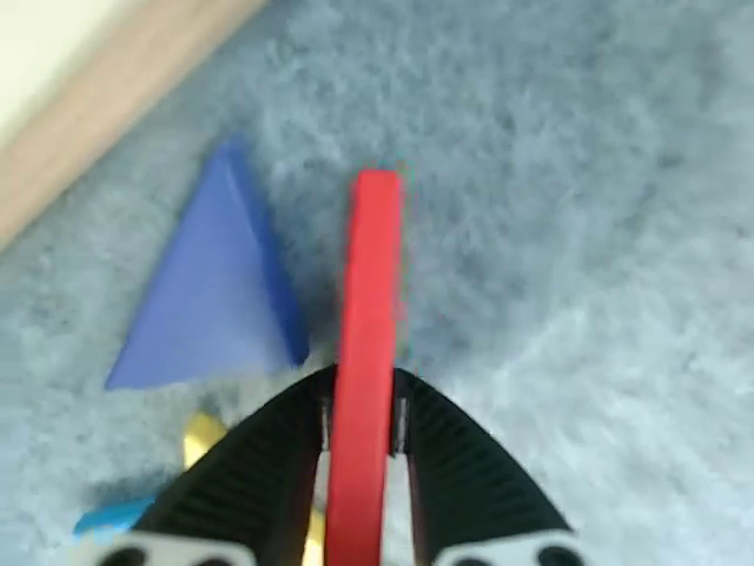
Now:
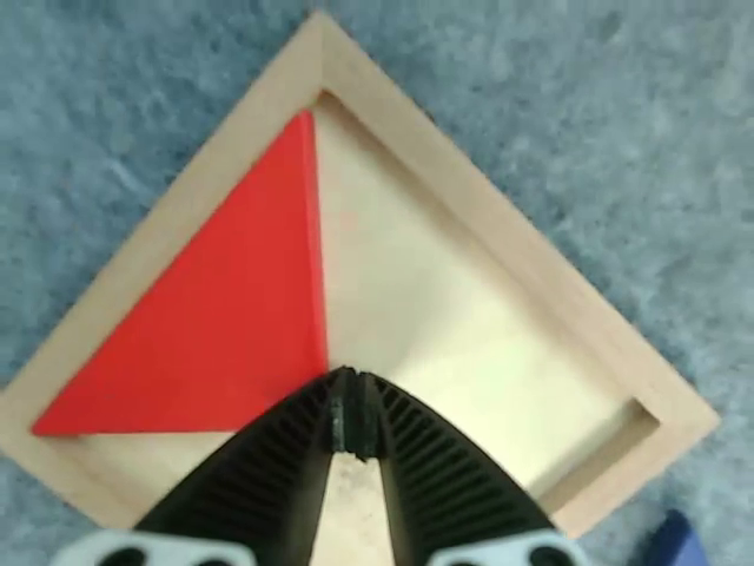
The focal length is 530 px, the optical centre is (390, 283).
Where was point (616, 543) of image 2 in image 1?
[167, 172]
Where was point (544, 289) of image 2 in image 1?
out of view
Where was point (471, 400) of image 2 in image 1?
out of view
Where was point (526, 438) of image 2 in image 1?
out of view
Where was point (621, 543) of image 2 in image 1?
[173, 173]
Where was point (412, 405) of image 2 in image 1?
on the gripper
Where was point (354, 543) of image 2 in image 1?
out of view
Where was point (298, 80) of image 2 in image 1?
out of view
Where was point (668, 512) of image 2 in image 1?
[233, 142]
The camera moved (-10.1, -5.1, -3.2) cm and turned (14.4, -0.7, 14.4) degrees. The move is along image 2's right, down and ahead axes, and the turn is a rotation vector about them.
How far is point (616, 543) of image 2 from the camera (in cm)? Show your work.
In image 1: (167, 172)
Lens distortion: small
With the camera's turn undone = (167, 172) rotated by (-14.4, 0.7, -14.4) degrees = (172, 363)
Shift in x = 172 − 616 = -444 px
Pixels from centre = 172 − 390 = -218 px
Depth = (focal length × move right − pixels from centre × move ahead) ÷ shift = (530 × (-10.1) − (-218) × (-3.2)) ÷ (-444) = (-5353 − 697.6) ÷ (-444) = -6050.6 ÷ (-444) = 13.6 cm
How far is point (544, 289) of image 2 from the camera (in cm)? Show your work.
In image 1: out of view, so can't triangulate
Depth by eye ≈ 11.3 cm
